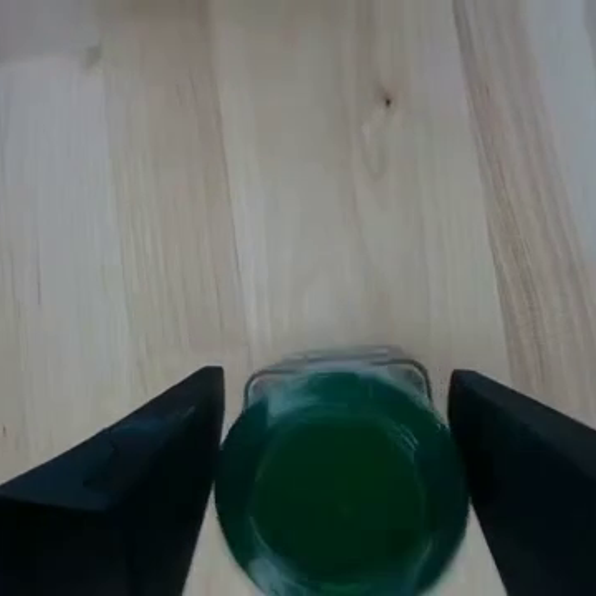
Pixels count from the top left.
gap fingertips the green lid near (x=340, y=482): 3.3 centimetres
